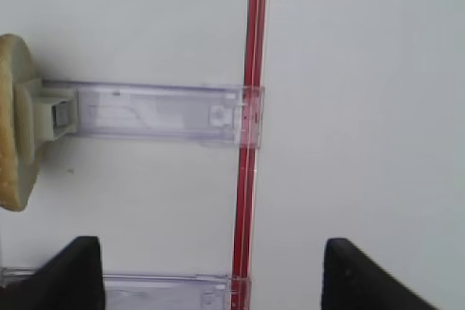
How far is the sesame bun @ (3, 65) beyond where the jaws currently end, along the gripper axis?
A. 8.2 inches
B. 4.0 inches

B

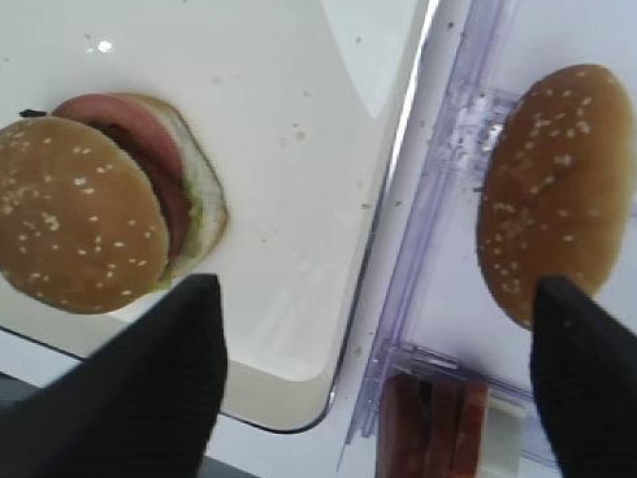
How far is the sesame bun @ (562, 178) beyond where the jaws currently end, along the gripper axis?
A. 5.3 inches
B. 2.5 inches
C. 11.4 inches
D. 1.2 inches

B

